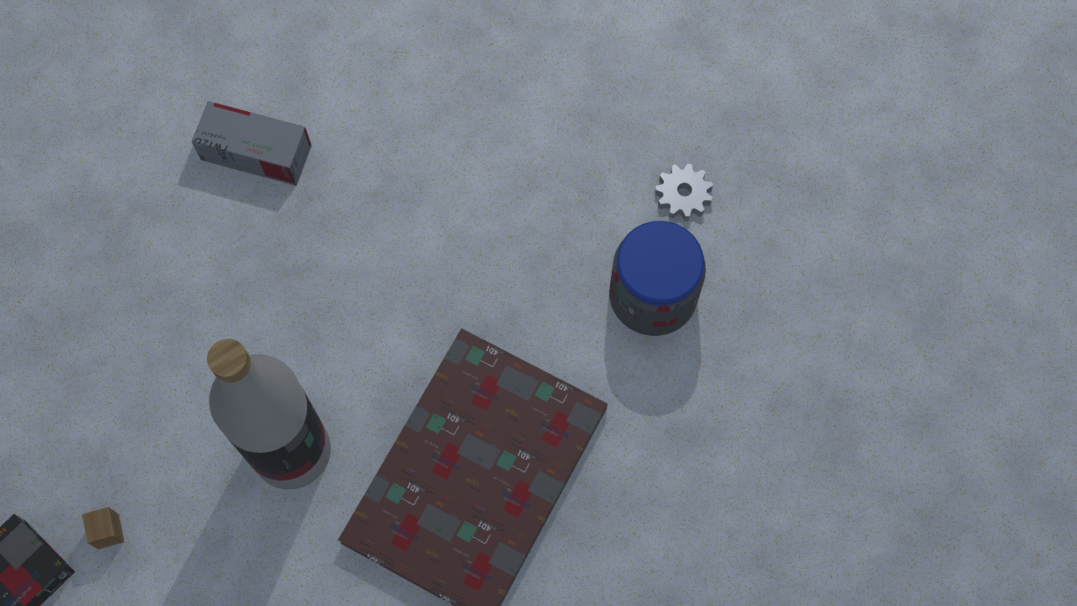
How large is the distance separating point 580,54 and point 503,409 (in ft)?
1.299

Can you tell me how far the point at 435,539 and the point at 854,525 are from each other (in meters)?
0.390

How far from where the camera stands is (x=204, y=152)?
1468 mm

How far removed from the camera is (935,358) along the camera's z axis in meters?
1.421

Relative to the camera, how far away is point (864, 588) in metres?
1.349

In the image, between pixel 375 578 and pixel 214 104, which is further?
pixel 214 104

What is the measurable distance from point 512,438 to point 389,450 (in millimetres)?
116

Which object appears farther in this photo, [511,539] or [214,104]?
[214,104]

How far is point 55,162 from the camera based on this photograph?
1.491 m

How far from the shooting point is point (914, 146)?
4.905ft

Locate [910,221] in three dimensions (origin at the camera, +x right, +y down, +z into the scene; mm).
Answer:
(373, -81, 1468)

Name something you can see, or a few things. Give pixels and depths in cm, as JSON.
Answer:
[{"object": "box", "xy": [252, 143], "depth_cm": 144.8}, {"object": "gear", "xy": [687, 183], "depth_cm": 146.8}]

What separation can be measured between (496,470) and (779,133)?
17.98 inches

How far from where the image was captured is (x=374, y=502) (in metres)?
1.357

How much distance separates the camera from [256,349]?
142.5 cm

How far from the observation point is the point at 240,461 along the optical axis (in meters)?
1.389

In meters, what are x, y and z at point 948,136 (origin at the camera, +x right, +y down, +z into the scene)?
(0.420, -0.170, 1.499)
